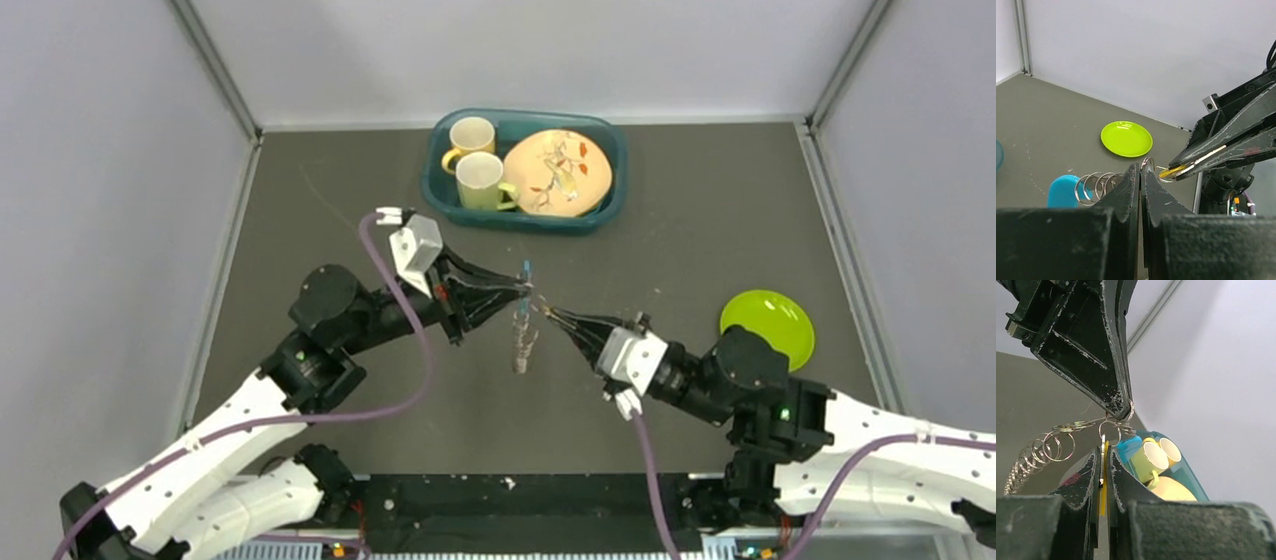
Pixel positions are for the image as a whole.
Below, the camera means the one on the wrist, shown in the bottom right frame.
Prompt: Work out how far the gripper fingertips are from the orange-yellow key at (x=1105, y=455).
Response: 1.3 cm

